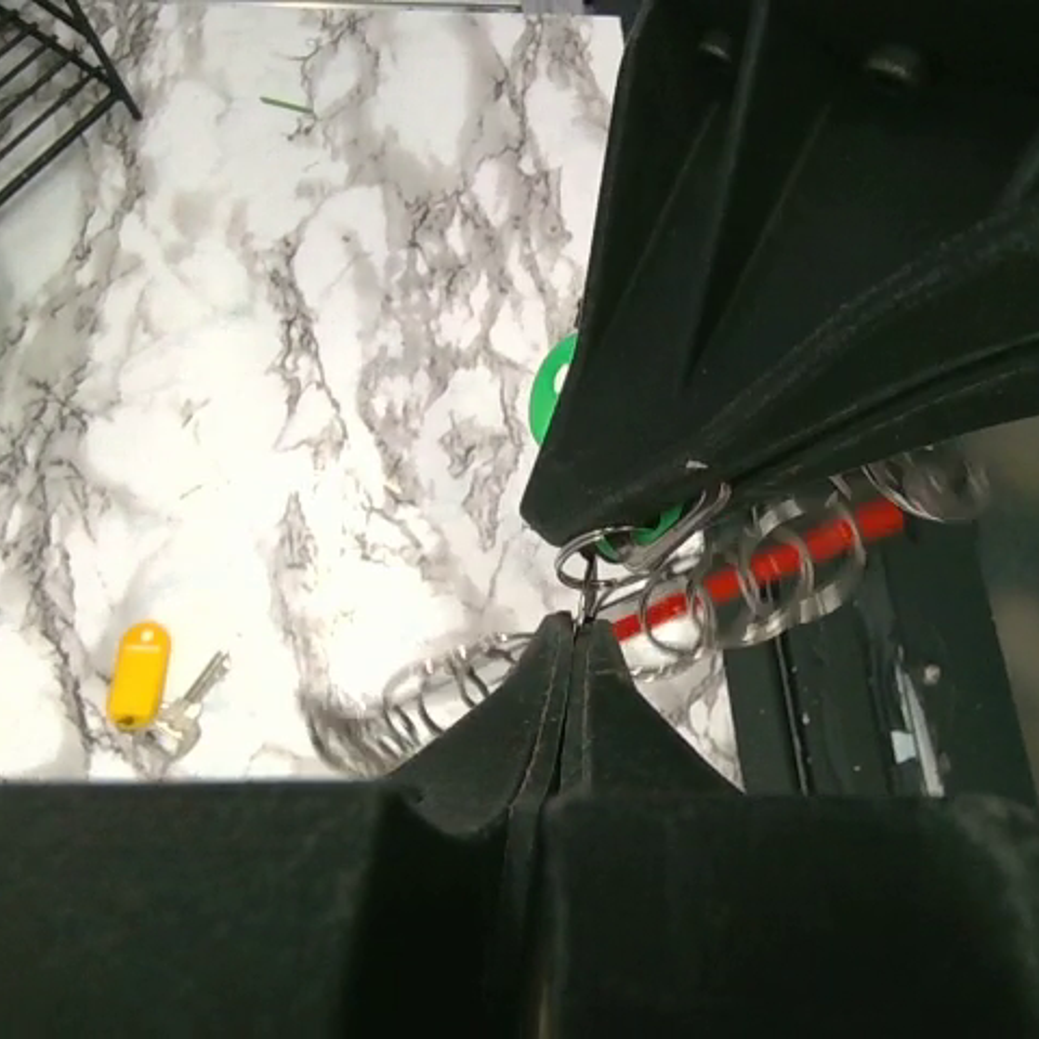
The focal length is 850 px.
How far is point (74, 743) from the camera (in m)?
0.379
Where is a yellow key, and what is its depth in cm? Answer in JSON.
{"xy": [143, 650], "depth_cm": 39.0}
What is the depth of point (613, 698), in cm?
10.5
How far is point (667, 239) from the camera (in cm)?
12.0
